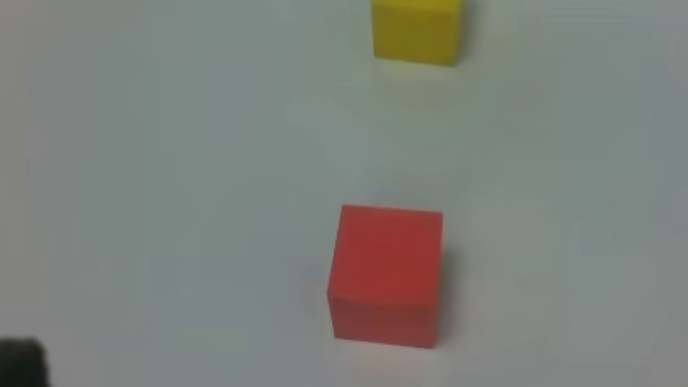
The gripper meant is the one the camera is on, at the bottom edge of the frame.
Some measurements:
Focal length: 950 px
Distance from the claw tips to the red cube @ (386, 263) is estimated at 0.240 m.
